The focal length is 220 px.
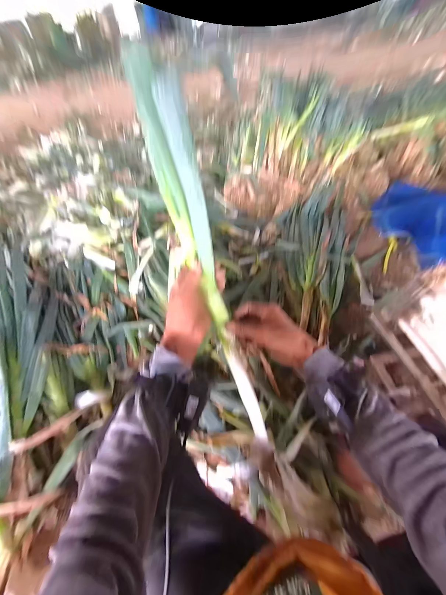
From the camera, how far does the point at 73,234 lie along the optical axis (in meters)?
1.057

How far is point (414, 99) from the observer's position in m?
1.396

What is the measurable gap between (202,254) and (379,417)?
328 mm

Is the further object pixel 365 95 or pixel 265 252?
pixel 365 95

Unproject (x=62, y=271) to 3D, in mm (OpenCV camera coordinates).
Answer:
(-731, -120, 1001)

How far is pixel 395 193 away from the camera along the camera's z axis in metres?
1.324

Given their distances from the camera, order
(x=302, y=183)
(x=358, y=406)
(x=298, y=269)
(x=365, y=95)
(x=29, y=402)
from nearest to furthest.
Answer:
(x=358, y=406) → (x=29, y=402) → (x=298, y=269) → (x=302, y=183) → (x=365, y=95)

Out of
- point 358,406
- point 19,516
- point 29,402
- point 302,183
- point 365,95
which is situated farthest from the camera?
point 365,95

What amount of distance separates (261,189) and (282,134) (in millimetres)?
363

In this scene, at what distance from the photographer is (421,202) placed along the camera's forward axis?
1198 millimetres

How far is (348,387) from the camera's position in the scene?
0.305m

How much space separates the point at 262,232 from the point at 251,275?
0.330 m

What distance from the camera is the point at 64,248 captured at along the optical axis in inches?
40.86

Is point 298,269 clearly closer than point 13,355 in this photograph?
No

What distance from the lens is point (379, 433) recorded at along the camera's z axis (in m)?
0.280

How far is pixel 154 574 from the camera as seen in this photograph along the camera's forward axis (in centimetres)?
27.7

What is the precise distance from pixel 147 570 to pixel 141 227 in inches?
43.21

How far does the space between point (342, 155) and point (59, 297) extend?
1.674m

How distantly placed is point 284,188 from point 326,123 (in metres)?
0.563

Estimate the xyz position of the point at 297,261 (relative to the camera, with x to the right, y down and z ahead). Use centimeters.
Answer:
(35.4, -17.1, 104.3)

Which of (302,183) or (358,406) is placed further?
(302,183)

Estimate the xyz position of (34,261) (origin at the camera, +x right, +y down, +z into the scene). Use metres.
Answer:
(-0.900, -0.171, 1.046)

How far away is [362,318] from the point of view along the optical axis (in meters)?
0.889
